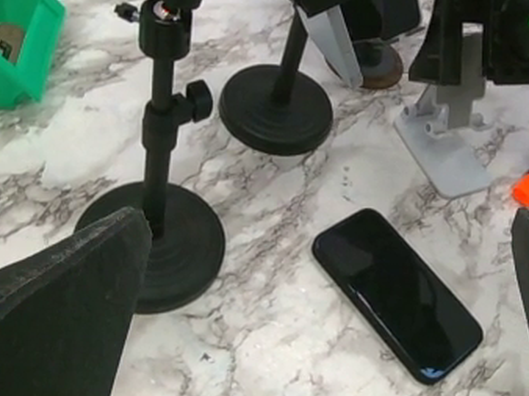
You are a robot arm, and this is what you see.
[request] Which half of the photo could be discarded by mistake without losing the black phone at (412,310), left or right?
[reply] left
[request] If the photo were rotated 180 degrees, which side would the black phone end up on, right or left?
[reply] left
